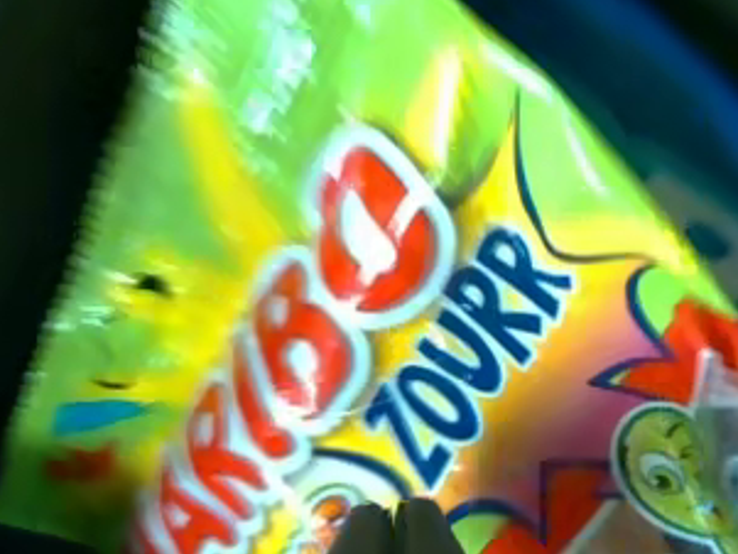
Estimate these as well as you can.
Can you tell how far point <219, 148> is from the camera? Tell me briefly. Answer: Estimated at 11.7 cm.
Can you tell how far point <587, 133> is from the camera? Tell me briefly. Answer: Estimated at 10.0 cm.
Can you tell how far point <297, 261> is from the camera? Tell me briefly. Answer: Estimated at 11.6 cm.
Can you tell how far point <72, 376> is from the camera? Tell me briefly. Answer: Estimated at 13.4 cm.
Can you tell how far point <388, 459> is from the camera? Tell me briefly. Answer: Estimated at 11.3 cm.
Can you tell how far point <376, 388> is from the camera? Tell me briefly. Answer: Estimated at 11.3 cm.
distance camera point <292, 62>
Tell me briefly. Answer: Roughly 11.0 cm from the viewpoint.
